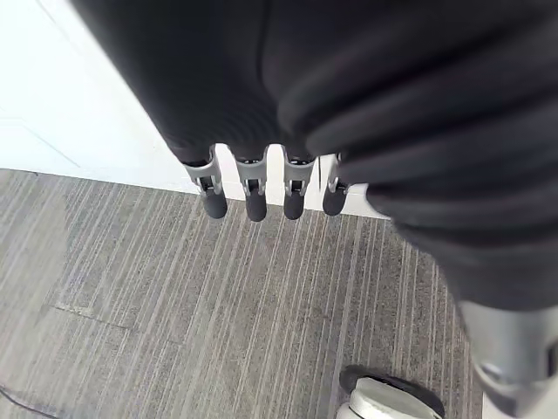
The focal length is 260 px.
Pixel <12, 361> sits 65.4 cm from the camera.
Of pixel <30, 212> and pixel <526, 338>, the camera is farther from pixel <30, 212>.
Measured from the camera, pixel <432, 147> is 5.9 cm away.
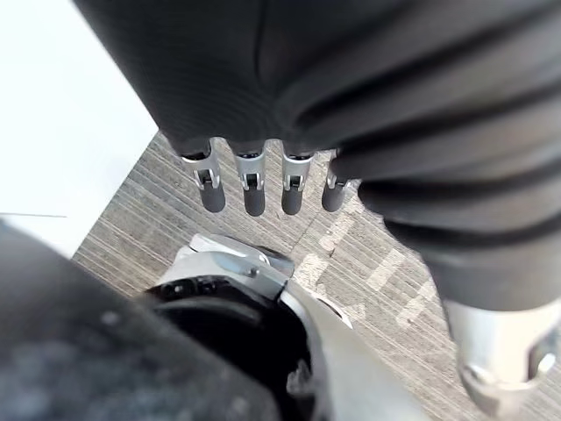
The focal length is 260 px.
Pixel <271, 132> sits 7.9 cm from the camera.
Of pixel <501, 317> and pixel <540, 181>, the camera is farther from pixel <501, 317>.
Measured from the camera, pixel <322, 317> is 9.7 cm away.
